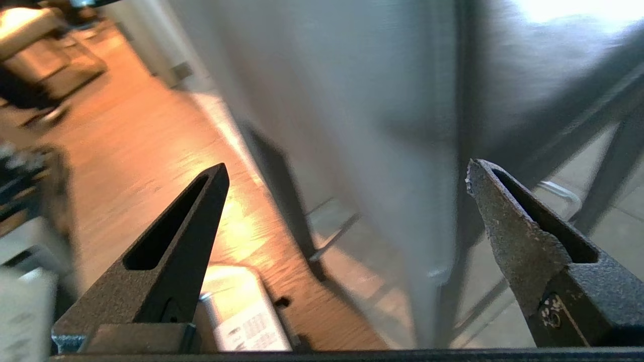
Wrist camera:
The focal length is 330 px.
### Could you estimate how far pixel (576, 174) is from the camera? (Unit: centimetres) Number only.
82.4

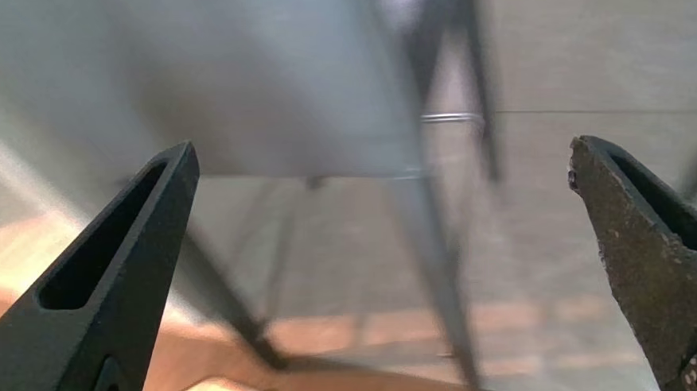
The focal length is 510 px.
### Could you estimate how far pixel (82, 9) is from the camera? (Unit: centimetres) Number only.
33.9

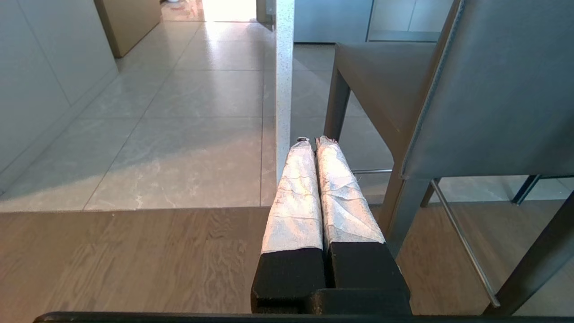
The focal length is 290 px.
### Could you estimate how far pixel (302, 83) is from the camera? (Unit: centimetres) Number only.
178.4

